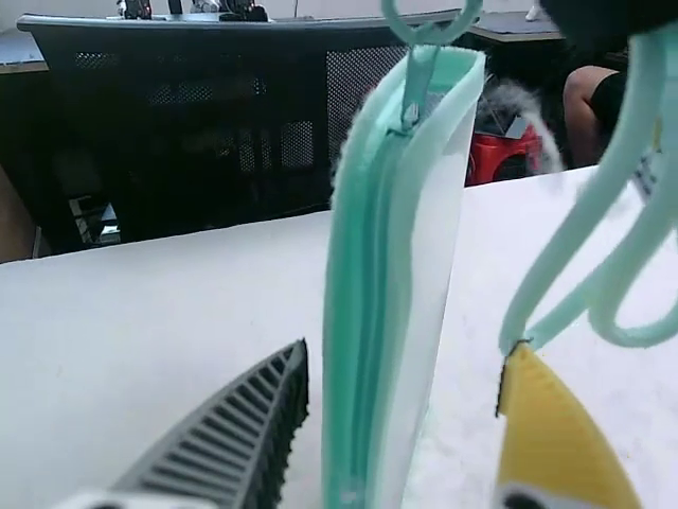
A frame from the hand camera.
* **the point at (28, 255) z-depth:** 50 inches
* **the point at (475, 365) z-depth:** 13 inches
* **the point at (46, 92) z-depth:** 53 inches
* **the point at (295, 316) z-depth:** 15 inches
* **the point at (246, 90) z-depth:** 23 inches
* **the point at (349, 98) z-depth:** 25 inches
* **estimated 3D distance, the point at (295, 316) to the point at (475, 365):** 6 inches
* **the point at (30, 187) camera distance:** 55 inches
